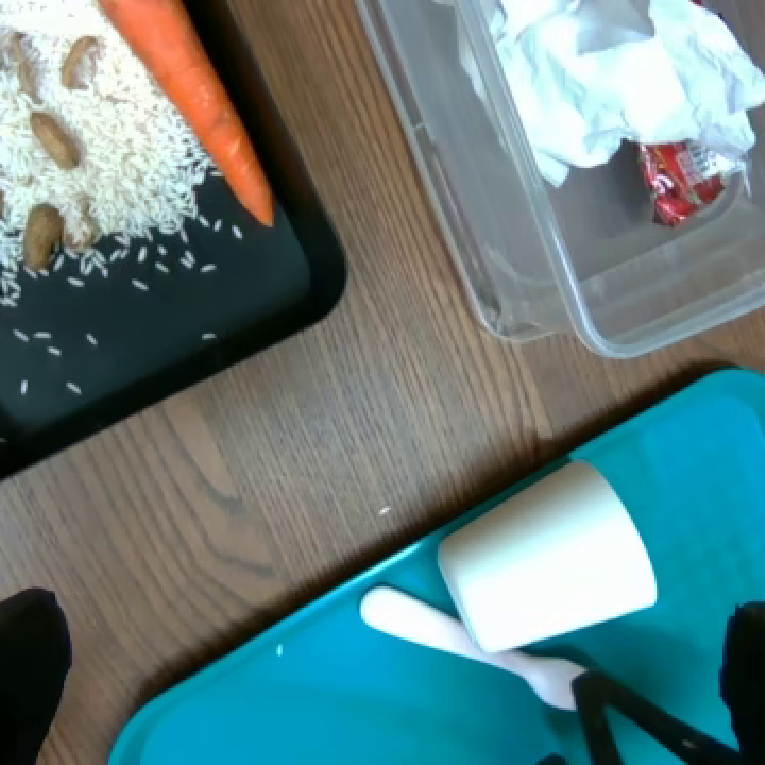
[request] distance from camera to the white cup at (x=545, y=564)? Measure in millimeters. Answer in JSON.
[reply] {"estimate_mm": 319}
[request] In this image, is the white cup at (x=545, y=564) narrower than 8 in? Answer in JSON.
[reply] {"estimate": true}
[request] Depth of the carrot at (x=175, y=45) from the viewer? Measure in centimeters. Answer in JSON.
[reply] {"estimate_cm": 27.3}
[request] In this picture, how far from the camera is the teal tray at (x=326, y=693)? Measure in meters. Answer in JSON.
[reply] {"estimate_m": 0.356}
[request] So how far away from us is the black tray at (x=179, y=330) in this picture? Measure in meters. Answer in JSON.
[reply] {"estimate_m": 0.316}
